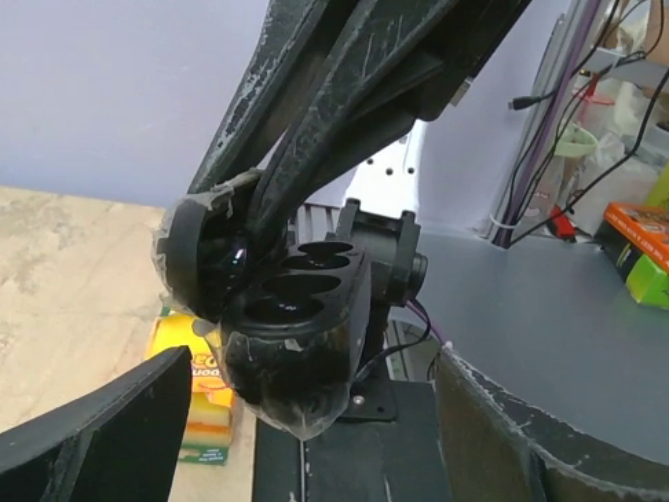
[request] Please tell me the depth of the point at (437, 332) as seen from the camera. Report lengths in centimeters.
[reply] Around 56.6 centimeters
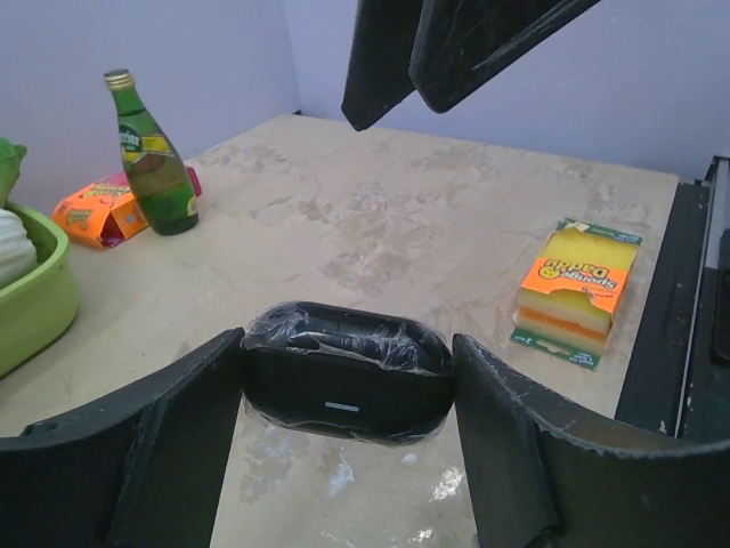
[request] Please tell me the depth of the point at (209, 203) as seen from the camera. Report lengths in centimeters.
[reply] Around 61.4 centimeters
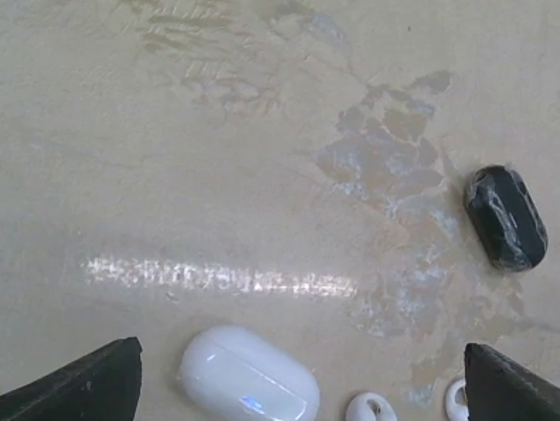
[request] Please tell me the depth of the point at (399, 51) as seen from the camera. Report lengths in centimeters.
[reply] Around 33.6 centimeters
